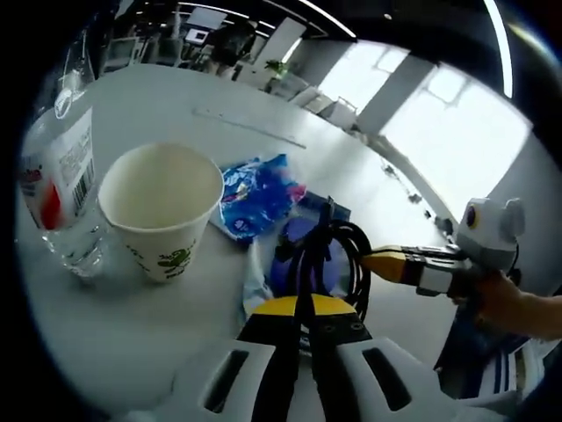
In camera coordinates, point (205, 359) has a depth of 4.7 cm.
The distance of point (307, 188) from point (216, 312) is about 24.7 cm.
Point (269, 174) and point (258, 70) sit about 304.2 cm from each other.
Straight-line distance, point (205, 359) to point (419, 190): 242.5 cm.
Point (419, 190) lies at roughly 191.9 cm from the camera.
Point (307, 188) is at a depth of 31.8 cm.
